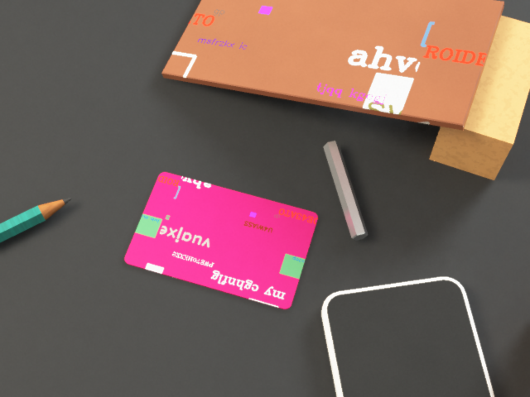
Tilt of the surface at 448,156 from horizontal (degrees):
90
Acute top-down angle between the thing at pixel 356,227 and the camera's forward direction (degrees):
12
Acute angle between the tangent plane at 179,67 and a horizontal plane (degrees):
14
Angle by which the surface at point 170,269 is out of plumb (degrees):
90
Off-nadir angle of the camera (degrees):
27
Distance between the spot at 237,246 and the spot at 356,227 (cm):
6
